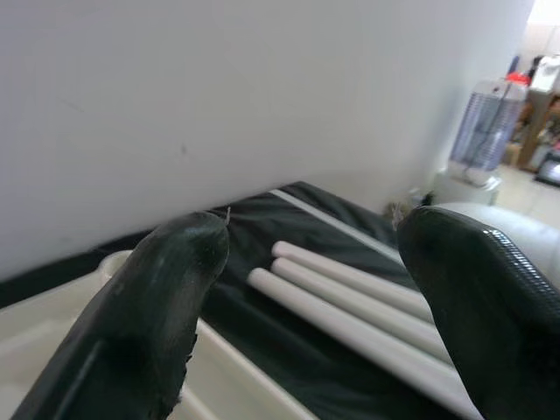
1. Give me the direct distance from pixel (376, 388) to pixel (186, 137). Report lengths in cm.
Approximately 41.7 cm.
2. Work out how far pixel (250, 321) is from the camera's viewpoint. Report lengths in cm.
Approximately 38.1 cm.
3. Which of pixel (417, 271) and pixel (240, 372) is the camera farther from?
Pixel (240, 372).
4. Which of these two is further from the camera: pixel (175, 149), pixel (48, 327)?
Pixel (175, 149).
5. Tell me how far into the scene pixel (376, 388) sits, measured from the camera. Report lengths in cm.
Approximately 31.9 cm.
